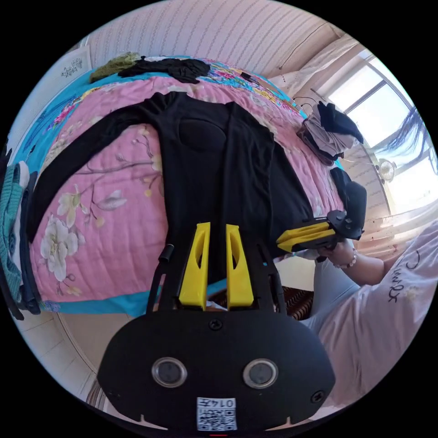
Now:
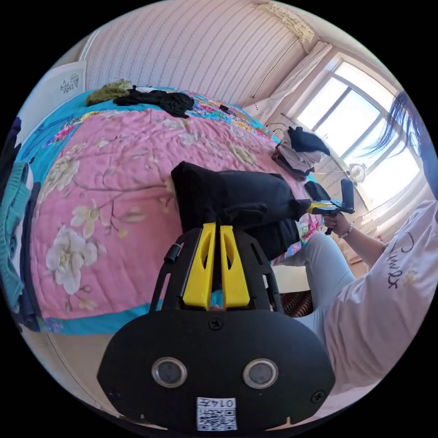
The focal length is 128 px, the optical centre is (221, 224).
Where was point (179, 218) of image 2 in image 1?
[163, 203]
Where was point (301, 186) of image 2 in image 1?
[327, 171]
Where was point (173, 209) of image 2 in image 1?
[157, 191]
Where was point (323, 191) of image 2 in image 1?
[350, 181]
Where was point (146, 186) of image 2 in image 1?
[130, 165]
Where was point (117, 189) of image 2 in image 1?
[99, 170]
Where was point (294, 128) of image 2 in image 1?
[325, 104]
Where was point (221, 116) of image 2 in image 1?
[242, 83]
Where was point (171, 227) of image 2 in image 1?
[152, 214]
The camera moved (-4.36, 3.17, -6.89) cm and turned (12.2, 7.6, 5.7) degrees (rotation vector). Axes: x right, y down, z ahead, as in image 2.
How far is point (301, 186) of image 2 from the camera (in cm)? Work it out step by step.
Match in image 1: (327, 171)
Lens distortion: too large to triangulate
Depth by eye: about 74.9 cm
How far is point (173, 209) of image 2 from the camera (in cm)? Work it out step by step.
Match in image 1: (157, 191)
Lens distortion: too large to triangulate
Depth by eye: about 27.7 cm
